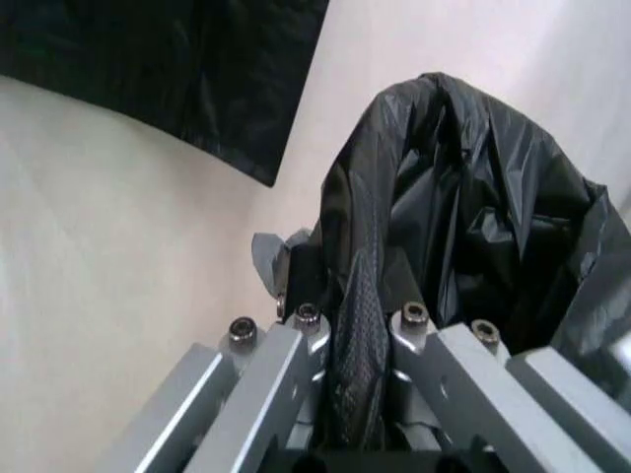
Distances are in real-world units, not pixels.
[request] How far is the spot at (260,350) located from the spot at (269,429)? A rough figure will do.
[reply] 16 millimeters
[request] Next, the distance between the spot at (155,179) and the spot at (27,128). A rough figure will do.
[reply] 92 millimeters
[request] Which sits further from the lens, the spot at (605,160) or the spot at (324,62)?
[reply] the spot at (605,160)
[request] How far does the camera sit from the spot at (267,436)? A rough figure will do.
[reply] 66 millimeters
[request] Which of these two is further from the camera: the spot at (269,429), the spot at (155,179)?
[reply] the spot at (155,179)
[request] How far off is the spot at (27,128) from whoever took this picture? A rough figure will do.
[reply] 236 millimeters
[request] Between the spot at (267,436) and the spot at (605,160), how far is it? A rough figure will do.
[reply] 942 millimeters
